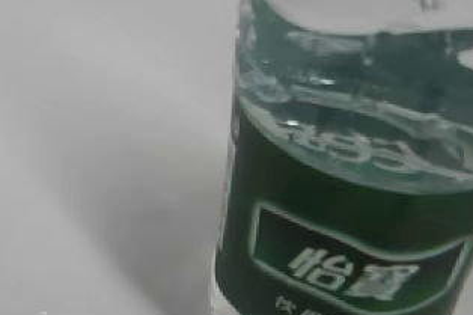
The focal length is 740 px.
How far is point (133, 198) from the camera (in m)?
0.216
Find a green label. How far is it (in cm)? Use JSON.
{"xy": [347, 270], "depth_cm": 12.8}
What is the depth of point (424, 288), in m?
0.131
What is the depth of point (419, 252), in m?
0.123
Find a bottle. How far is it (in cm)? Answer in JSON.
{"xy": [341, 217], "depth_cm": 12.1}
